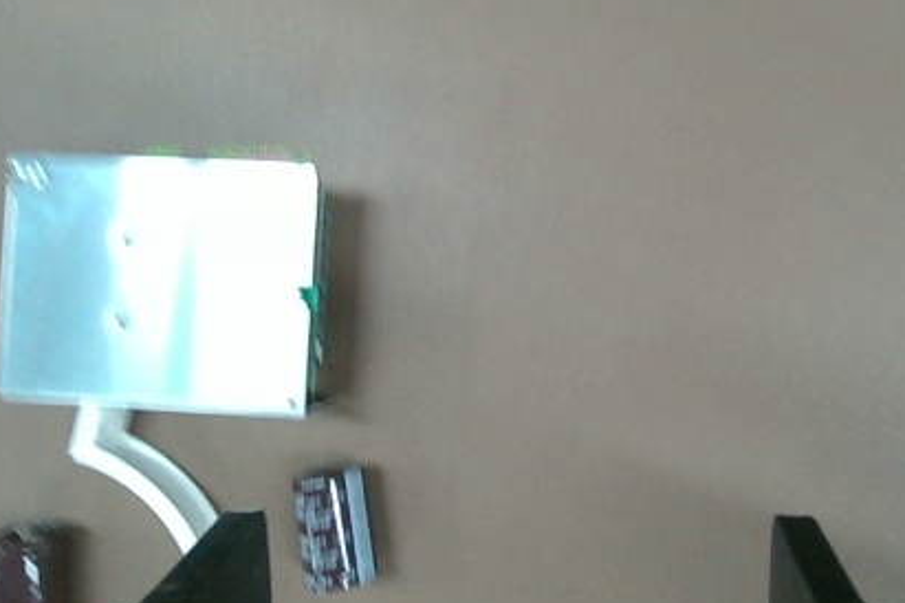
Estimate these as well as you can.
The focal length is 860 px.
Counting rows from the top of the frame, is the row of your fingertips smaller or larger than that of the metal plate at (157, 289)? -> Larger.
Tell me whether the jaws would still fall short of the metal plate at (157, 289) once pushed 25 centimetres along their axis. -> No.
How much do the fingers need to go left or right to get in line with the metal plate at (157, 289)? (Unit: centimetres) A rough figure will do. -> Left by 16 centimetres.
